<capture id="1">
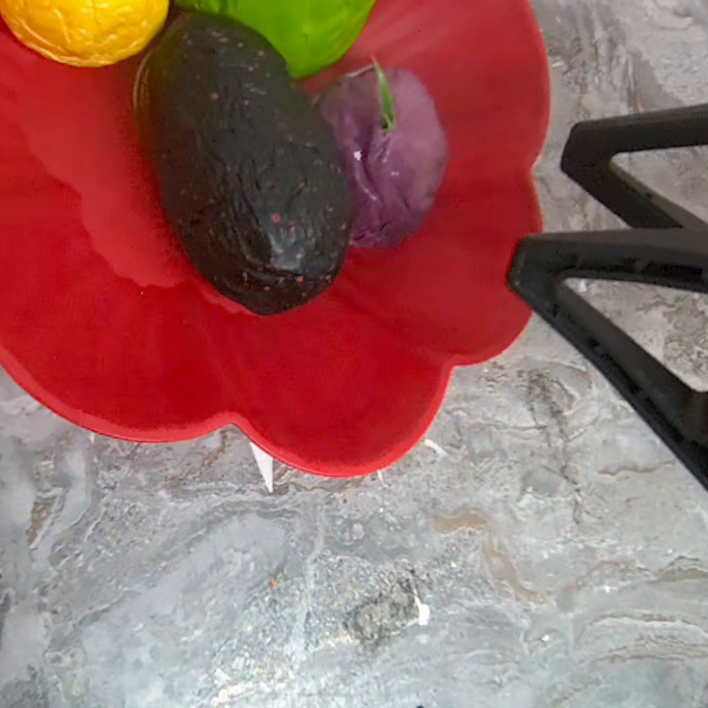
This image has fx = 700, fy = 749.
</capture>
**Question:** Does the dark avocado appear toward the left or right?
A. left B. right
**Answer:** A.

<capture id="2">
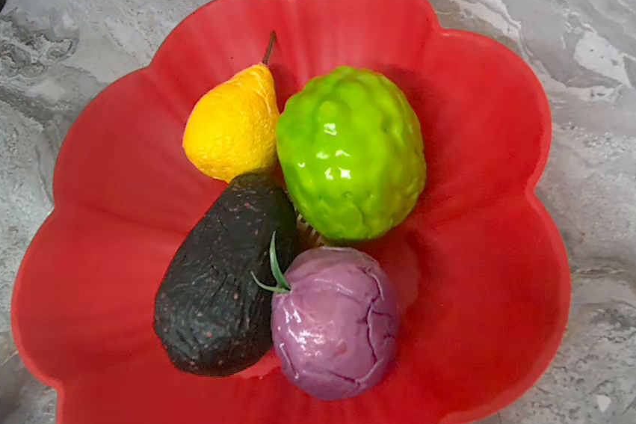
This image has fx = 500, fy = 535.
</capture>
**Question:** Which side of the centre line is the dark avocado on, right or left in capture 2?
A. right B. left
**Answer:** B.

